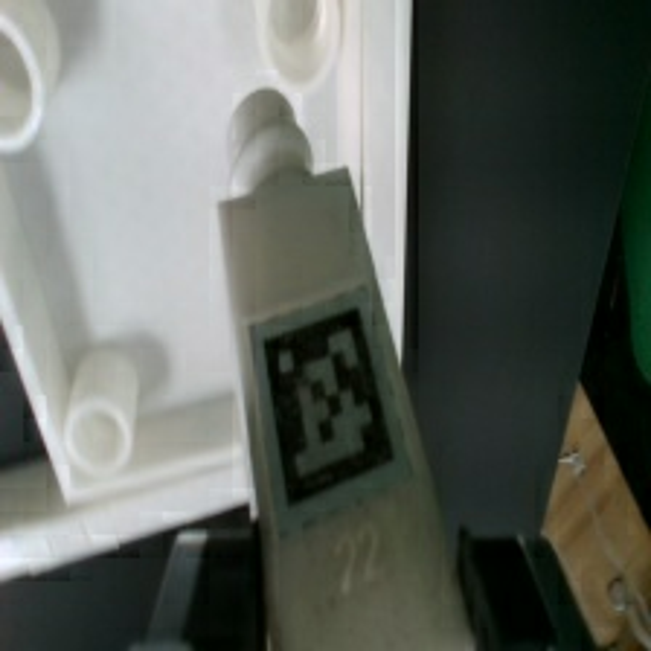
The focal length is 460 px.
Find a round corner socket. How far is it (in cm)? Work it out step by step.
Position in the image: (300, 39)
Edge pixels: (263, 46), (338, 46)
Size in pixels = 338 - 263 = 75 px
Real size ~ 3.3 cm
Depth = focal length * real size / size in pixels = 460 * 3.3 / 75 = 20.2 cm
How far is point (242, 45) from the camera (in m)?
0.21
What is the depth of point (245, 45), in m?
0.21
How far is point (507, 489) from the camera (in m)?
0.38
